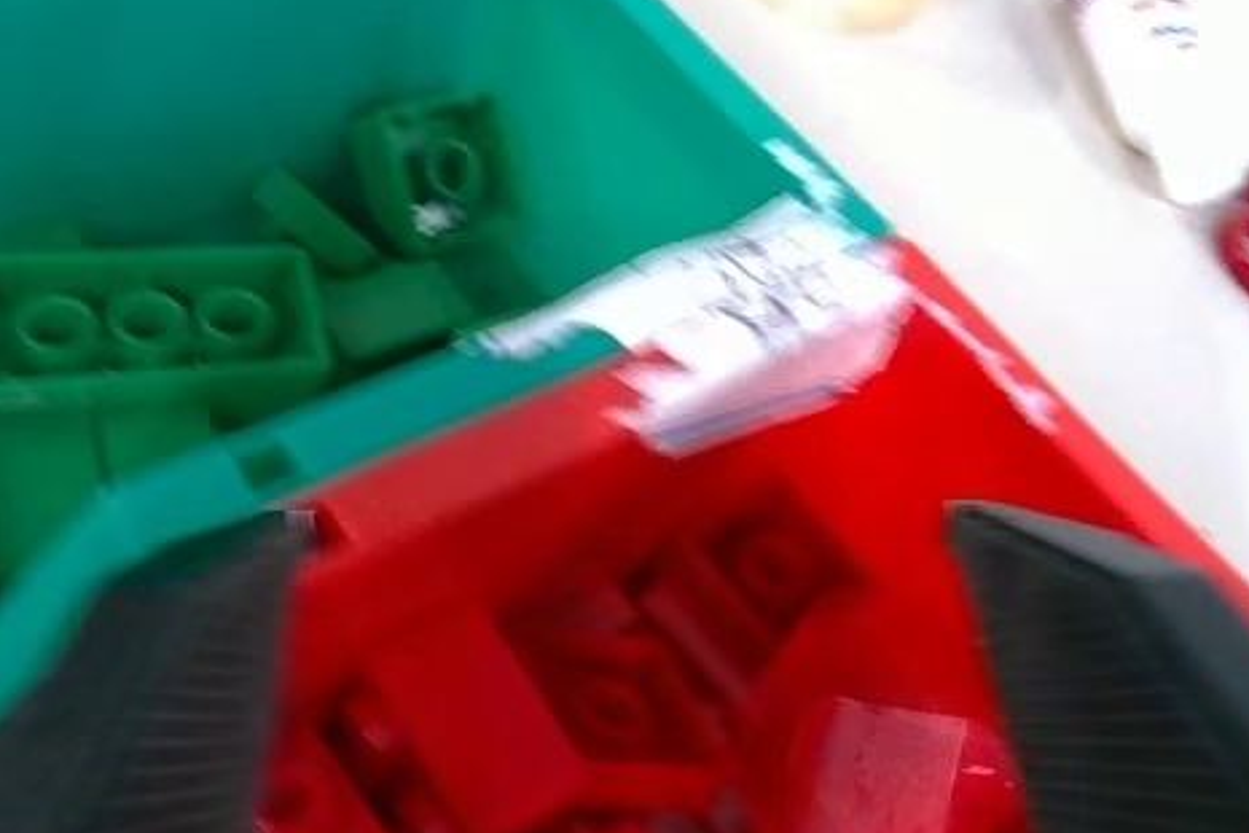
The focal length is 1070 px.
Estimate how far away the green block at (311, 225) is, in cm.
23.2
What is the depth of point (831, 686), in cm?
19.0
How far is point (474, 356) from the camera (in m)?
0.148
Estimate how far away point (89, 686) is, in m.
0.065
